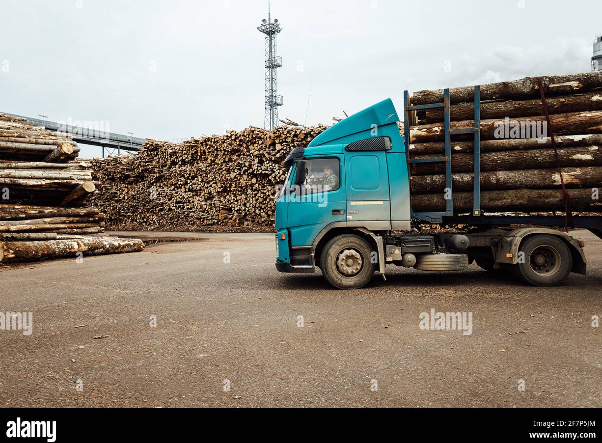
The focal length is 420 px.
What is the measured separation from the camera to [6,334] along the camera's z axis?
465 cm

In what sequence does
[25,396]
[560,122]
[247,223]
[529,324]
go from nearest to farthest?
[25,396], [529,324], [560,122], [247,223]

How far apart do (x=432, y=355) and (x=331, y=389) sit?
1235 mm

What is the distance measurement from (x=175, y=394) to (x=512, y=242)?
5908mm

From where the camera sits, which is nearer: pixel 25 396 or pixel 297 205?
pixel 25 396

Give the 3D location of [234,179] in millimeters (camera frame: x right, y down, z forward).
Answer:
(-3136, -1995, 19902)

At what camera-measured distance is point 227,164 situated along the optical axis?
20.0 m

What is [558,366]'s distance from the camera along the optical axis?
359 centimetres

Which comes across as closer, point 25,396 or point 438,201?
point 25,396

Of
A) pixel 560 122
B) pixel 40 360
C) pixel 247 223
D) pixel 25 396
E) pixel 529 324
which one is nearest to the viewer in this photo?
pixel 25 396

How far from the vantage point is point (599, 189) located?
6.81 meters

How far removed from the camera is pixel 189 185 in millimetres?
21950

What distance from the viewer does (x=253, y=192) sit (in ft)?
63.9

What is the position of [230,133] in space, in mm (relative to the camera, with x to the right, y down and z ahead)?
(-3348, -4137, 19754)

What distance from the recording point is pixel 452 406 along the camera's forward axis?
287 cm

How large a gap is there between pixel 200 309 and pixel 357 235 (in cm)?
293

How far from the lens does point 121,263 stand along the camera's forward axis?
1047cm

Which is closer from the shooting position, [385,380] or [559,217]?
[385,380]

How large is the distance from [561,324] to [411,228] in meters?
3.00

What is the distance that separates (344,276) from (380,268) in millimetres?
621

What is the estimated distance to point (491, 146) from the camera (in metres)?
7.24

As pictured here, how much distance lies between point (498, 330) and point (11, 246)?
1091cm

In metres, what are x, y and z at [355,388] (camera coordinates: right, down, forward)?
(0.41, 1.25, 3.16)
